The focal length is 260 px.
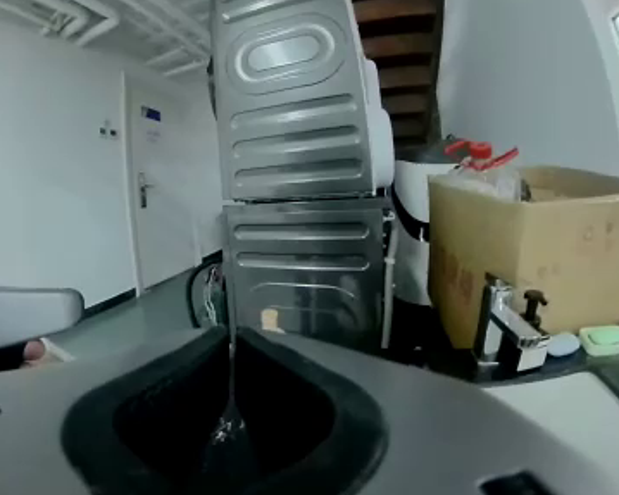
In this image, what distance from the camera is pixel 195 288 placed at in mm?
1902

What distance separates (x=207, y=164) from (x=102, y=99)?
1626mm

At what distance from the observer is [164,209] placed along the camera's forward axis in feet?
7.677

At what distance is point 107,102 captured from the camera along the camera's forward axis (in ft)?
4.911

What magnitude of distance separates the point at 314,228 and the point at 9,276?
1.825 metres

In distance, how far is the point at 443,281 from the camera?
0.824 metres

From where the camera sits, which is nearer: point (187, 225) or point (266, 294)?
point (266, 294)

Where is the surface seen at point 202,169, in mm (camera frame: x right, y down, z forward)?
(-1300, -951, 2931)

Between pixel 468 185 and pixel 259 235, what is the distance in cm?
60.6

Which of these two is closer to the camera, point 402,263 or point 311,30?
point 311,30

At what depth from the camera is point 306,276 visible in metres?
0.826

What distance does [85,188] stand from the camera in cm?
143.4

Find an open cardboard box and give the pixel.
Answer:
[549, 240]

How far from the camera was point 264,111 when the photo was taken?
0.719m

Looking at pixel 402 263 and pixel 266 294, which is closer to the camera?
pixel 266 294

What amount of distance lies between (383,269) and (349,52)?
2.084 ft

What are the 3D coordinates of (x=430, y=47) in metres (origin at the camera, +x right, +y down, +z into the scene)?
(0.919, -1.293, 1.487)

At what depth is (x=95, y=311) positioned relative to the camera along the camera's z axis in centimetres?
161.6
